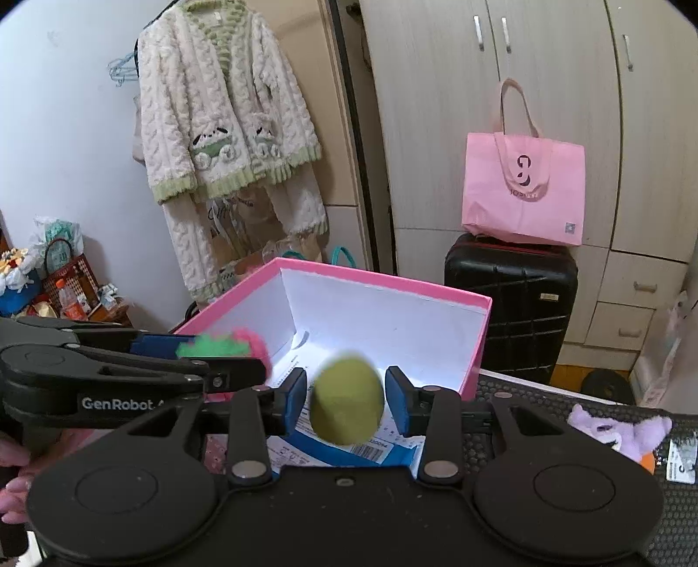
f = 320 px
- depth from camera for the spot at (519, 125)
A rough figure will do. Spell it out.
- Six hundred sixty-nine millimetres
- Check if the yellow-green plush ball at (348, 399) is closer to camera than the spot at (159, 138).
- Yes
- Which has the larger distance to the camera, the spot at (134, 258) or the spot at (146, 140)?
- The spot at (134, 258)
- Looking at this photo, what's the depth of the spot at (280, 396)? A rough figure will do. Spell it out.
- One hundred nine millimetres
- How far off is the yellow-green plush ball at (348, 399) from the spot at (280, 396)? A rough figure will do. Spell it out.
- Thirty-two millimetres
